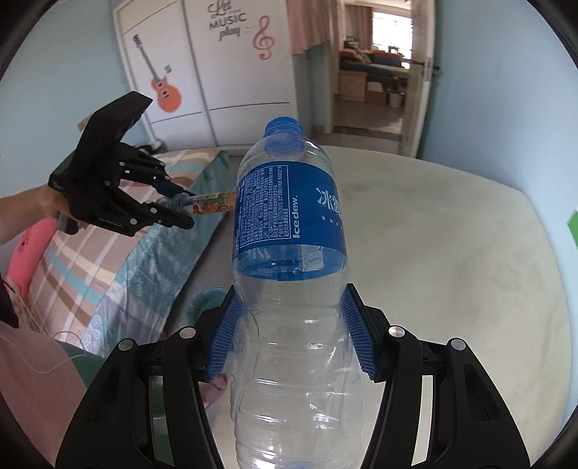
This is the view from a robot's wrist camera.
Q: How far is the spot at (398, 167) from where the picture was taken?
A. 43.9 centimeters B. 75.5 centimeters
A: A
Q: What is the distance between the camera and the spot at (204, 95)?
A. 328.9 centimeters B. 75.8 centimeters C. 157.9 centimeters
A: C
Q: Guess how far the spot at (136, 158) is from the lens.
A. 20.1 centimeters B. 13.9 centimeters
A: A
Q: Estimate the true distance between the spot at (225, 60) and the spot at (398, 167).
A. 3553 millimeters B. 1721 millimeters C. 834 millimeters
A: B
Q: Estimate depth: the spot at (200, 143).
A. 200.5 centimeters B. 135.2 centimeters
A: A
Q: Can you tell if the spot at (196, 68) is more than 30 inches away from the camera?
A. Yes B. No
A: A
